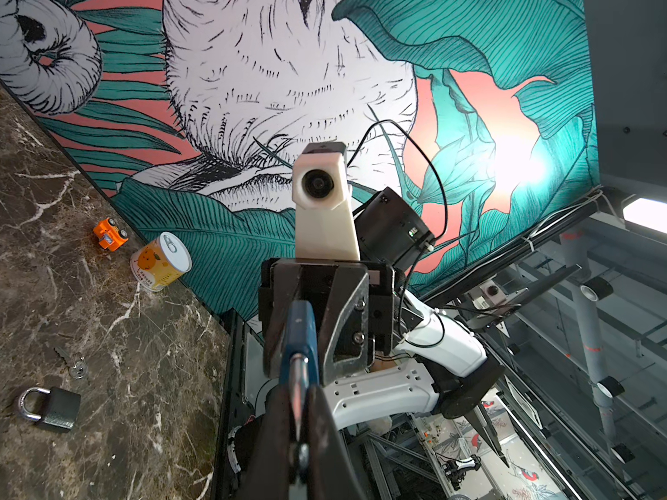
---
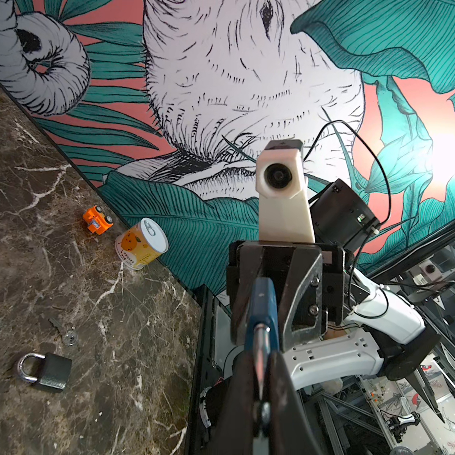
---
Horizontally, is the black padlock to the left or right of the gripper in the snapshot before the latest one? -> Left.
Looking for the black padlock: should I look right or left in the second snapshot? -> Left.
